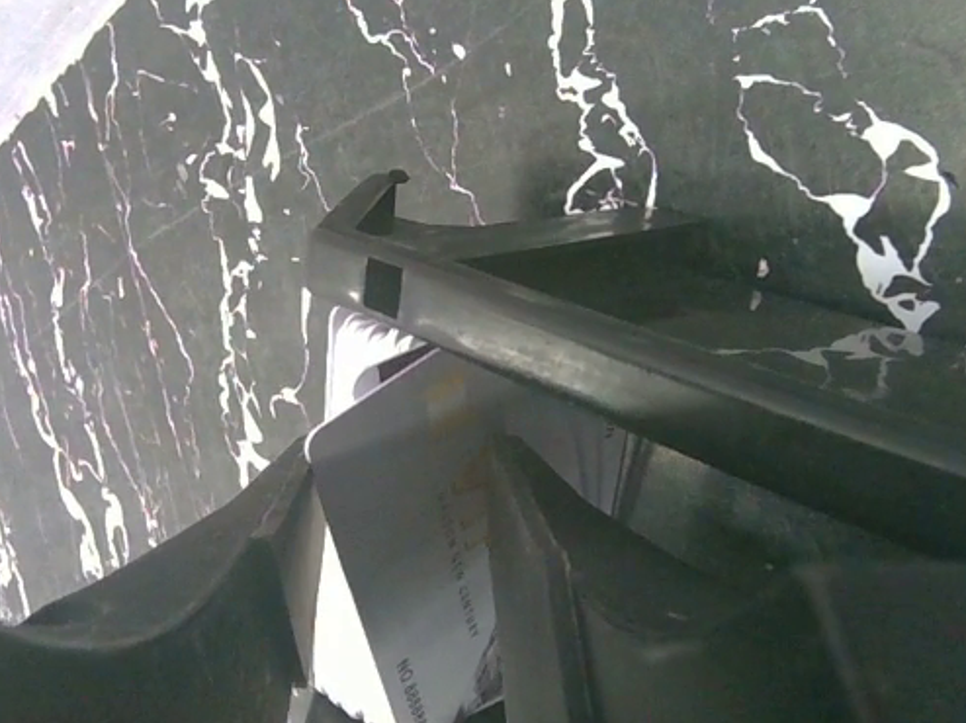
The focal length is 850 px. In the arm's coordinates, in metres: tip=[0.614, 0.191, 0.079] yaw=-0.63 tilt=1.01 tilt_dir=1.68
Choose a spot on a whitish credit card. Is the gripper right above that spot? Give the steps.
Whitish credit card: at (417, 600)
Spot straight below the gripper: (591, 396)
Gap right in the image ≈ 0.006 m (measured in the arm's xy plane; from this camera angle, the point appears left of the landing spot)
Gap up in the image ≈ -0.024 m
Image right, in the arm's axes = (cos(yaw), sin(yaw)) = (cos(-0.63), sin(-0.63)) = (0.808, -0.589)
Image up, in the arm's axes = (-sin(yaw), cos(yaw)) = (0.589, 0.808)
Move = gap right × image right + gap up × image up = 0.006 × (0.808, -0.589) + (-0.024) × (0.589, 0.808) = (-0.009, -0.023) m
New position = tip + move = (0.614, 0.191) + (-0.009, -0.023) = (0.605, 0.168) m
Length of the move = √((-0.009)² + (-0.023)²) = 0.025 m
Lined up (within 0.02 m)? 0.025 ≥ 0.02, so no
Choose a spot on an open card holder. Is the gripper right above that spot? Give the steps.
Open card holder: at (607, 339)
Spot straight below the gripper: (591, 396)
Gap right in the image ≈ 0.049 m
Gap up in the image ≈ 0.030 m
Image right, in the arm's axes = (cos(yaw), sin(yaw)) = (cos(-0.63), sin(-0.63)) = (0.808, -0.589)
Image up, in the arm's axes = (-sin(yaw), cos(yaw)) = (0.589, 0.808)
Move = gap right × image right + gap up × image up = 0.049 × (0.808, -0.589) + 0.030 × (0.589, 0.808) = (0.057, -0.005) m
New position = tip + move = (0.614, 0.191) + (0.057, -0.005) = (0.671, 0.186) m
Length of the move = √(0.057² + (-0.005)²) = 0.057 m
Lined up (within 0.02 m)? 0.057 ≥ 0.02, so no
